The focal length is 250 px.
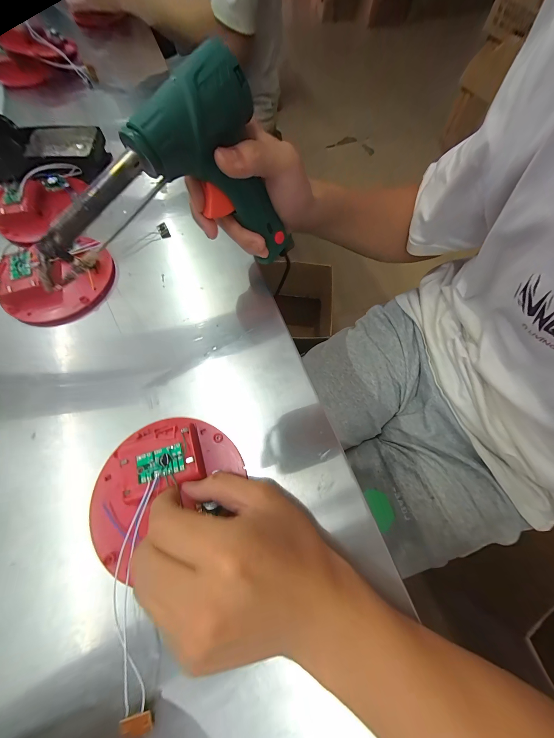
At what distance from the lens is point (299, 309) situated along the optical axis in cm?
89.3

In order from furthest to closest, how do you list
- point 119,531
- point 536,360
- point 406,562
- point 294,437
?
point 294,437 > point 406,562 > point 536,360 > point 119,531

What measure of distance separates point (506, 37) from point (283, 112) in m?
1.313

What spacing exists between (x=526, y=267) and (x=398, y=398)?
20.5 centimetres

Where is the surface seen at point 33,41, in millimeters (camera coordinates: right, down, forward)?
(-466, -628, 471)

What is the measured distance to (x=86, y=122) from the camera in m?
0.582

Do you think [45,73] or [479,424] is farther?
[45,73]

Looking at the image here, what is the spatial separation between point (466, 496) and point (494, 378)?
6.19 inches

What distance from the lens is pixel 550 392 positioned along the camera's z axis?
0.230 m

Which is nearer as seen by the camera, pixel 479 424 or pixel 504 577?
pixel 479 424

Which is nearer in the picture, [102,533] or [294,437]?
[102,533]

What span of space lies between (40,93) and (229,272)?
2.207 ft

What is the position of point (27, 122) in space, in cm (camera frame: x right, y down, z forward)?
(-59.0, -58.5, 58.2)

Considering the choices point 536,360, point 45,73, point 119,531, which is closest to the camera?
point 119,531

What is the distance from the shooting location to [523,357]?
24.9 cm

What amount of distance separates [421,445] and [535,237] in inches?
10.48

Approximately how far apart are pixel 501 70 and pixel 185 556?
7.463 feet

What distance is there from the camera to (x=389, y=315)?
398 mm

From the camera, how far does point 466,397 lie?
32.6cm

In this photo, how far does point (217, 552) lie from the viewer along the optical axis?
12.0 cm

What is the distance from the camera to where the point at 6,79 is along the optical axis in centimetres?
51.2

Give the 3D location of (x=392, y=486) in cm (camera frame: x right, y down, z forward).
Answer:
(15.7, 16.0, 33.4)

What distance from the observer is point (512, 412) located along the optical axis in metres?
0.299
